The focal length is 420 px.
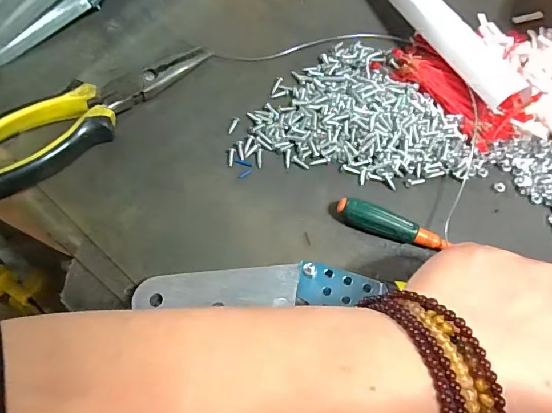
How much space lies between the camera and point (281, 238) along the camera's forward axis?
10.80 inches

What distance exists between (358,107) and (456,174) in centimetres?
8.2

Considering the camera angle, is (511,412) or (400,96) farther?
(400,96)

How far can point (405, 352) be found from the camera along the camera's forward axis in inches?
5.80

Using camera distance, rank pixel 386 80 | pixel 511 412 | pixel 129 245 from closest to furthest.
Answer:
pixel 511 412
pixel 129 245
pixel 386 80

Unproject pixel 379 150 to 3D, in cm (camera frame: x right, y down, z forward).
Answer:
(7.1, -3.9, 29.8)

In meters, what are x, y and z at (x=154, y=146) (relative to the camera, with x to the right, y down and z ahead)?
(-0.087, -0.043, 0.294)

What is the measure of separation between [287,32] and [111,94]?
0.15 m

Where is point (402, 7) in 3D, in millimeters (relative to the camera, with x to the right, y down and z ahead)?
(98, -157, 348)

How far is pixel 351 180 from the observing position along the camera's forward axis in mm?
293

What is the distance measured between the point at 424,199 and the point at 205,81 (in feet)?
0.60

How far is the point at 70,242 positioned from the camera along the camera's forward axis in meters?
0.26

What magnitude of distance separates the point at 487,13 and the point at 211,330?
1.206 feet

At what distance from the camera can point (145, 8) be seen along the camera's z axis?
358mm

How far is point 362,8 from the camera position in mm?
371

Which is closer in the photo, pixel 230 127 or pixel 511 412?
pixel 511 412

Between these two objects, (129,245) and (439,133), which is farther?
(439,133)

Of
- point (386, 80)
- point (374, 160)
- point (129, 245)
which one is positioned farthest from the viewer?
point (386, 80)

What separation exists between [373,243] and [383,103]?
0.341 feet

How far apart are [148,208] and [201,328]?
140mm

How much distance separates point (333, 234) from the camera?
27.5 cm

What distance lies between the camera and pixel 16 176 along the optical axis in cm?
25.1

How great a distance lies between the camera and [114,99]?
29.5 cm
